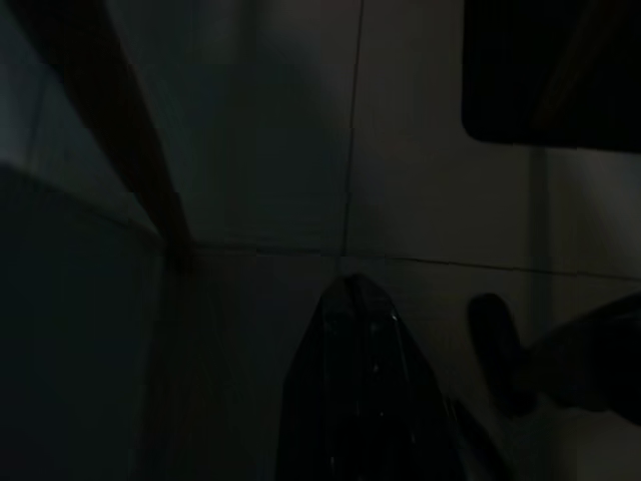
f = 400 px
Prompt: How far would I have to move to get from the spot at pixel [467, 272] to the spot at pixel [371, 71] in a straight line? Give it in m. Just the number.
Response: 0.398

Prompt: what is distance between the spot at pixel [132, 99] and the spot at pixel [547, 179]
Give it in m. Just the number.
Response: 0.683

Prompt: Please estimate how far the spot at pixel [578, 77] lies from the spot at pixel [458, 359]. Give it in m. Just the number.
Response: 0.463

Prompt: Find which of the spot at pixel [578, 77] and the spot at pixel [547, 179] lies farther from the camera.
Response: spot at pixel [547, 179]

Prompt: Distance of the spot at pixel [458, 359] from the lens? Give it in m. Just the number.
Response: 0.637

Prompt: Give me the depth of the spot at pixel [132, 99]. Give it in m. Just the number.
Response: 0.294

Prompt: Can you see whether the spot at pixel [371, 71] or the spot at pixel [167, 179] is farther from the camera?
Response: spot at pixel [371, 71]

